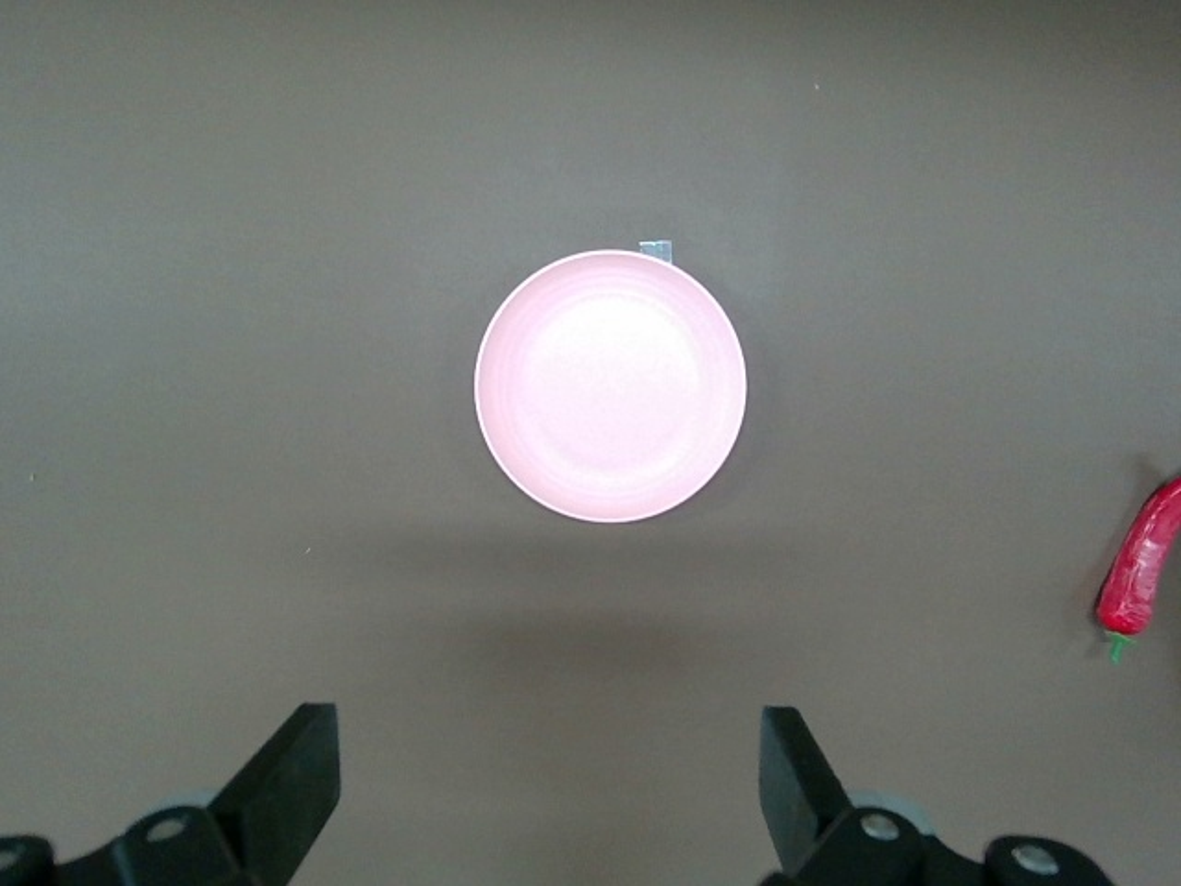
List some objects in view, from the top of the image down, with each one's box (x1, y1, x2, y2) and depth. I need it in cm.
1. pink plate: [474, 251, 746, 522]; 53.8 cm
2. red chili pepper: [1096, 478, 1181, 663]; 53.6 cm

